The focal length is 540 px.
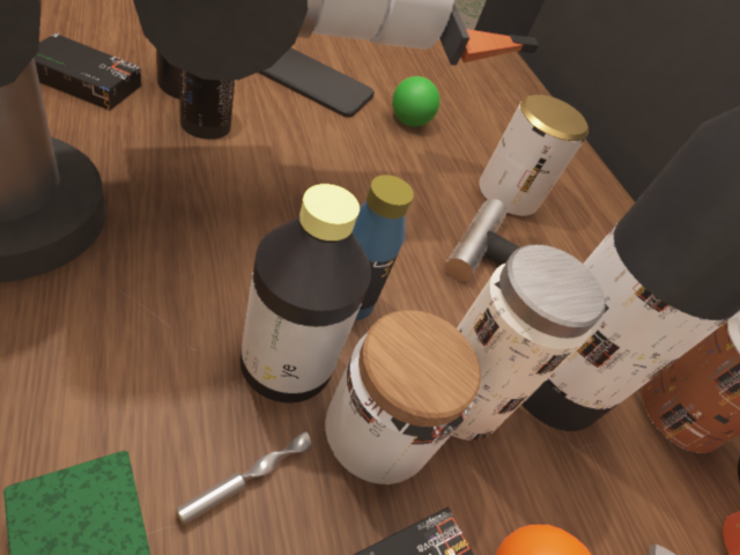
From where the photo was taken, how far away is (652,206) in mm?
310

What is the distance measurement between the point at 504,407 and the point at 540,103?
0.330m

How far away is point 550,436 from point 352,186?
0.988 ft

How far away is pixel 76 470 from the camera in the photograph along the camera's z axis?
11.29 inches

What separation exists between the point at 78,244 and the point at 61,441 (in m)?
0.148

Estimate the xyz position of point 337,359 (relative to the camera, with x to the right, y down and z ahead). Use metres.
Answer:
(-0.022, 0.056, 0.368)

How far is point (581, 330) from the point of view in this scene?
11.60 inches

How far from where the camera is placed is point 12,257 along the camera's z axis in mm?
365

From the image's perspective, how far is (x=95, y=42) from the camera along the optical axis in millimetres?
596

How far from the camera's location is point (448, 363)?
0.313m

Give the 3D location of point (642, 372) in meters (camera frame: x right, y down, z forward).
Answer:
(0.183, 0.064, 0.360)

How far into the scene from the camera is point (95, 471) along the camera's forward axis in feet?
0.947

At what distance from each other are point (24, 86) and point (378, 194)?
0.746 feet

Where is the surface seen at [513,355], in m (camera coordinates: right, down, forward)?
(0.084, 0.046, 0.313)

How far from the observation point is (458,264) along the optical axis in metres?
0.491

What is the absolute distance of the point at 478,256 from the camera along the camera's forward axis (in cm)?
49.9
